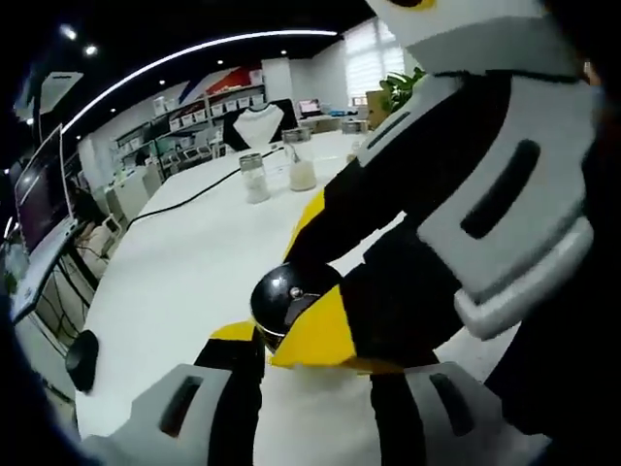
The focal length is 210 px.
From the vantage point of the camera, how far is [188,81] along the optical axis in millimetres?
3189

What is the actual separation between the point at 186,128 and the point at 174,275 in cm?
513.0

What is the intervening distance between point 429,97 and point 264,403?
19.9 cm

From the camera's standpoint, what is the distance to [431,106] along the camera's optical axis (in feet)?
0.19

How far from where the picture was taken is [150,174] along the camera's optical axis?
105.36 inches

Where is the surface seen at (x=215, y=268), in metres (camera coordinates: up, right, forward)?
(-0.047, -0.128, 0.232)

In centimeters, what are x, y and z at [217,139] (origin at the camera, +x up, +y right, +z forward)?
(146.5, -158.7, 274.5)

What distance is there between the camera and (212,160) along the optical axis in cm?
92.6

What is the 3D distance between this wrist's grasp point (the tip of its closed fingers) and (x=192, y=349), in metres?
0.13

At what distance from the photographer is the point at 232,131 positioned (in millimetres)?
1071

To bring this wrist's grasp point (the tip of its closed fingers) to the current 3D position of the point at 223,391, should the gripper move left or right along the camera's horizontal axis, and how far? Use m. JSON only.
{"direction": "left", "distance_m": 0.028}

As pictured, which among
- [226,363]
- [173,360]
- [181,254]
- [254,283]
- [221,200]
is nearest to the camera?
[226,363]

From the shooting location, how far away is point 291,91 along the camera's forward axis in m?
4.24

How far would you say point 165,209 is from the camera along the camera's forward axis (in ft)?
1.42

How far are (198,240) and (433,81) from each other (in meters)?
0.35

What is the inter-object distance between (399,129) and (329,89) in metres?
5.23

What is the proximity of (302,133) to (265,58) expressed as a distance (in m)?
5.35

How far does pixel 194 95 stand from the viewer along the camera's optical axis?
11.346 ft

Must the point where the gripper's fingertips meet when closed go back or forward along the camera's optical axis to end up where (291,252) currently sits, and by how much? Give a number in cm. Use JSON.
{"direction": "back", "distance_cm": 2.6}

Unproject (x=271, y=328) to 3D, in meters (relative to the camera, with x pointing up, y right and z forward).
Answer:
(-0.041, -0.019, 0.077)

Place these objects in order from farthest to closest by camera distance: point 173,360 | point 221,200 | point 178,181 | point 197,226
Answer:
point 178,181
point 221,200
point 197,226
point 173,360

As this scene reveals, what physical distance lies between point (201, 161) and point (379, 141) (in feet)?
14.88

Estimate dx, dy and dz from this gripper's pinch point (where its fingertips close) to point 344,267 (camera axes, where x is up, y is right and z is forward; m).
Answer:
(0.013, 0.032, 0.087)

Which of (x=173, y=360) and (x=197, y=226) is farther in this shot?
(x=197, y=226)

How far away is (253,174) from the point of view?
1.152ft
